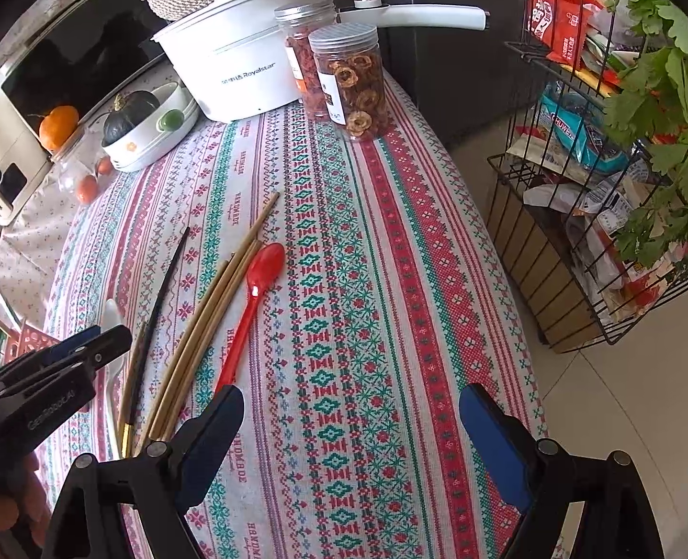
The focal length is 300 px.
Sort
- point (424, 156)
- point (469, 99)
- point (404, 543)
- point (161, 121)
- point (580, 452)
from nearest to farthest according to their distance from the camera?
point (404, 543) < point (424, 156) < point (161, 121) < point (580, 452) < point (469, 99)

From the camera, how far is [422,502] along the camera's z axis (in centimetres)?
12.6

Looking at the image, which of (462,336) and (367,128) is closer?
(462,336)

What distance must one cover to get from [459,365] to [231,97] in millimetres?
368

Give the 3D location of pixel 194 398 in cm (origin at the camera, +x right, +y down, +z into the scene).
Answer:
(-11.3, 8.6, 18.7)

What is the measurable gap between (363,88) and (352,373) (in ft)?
0.759

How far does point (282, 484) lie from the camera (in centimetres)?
14.9

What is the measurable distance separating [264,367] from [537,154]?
1.202 ft

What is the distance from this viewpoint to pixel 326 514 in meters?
0.133

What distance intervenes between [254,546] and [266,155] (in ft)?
1.148

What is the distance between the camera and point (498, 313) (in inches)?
6.74

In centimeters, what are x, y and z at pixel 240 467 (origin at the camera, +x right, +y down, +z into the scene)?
(-7.0, 12.3, 15.8)

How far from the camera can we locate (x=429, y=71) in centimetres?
42.7

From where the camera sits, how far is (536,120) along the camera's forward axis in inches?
11.61

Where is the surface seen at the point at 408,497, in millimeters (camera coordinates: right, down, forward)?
(36, 121, 129)

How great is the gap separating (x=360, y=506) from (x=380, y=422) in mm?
54

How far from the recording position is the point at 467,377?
155mm

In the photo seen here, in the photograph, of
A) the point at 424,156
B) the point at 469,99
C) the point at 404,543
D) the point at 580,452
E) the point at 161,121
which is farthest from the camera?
the point at 469,99

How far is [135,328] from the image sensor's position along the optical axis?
0.229m

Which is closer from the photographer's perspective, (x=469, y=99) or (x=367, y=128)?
(x=367, y=128)

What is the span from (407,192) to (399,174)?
0.024 metres

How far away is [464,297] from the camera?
177 mm
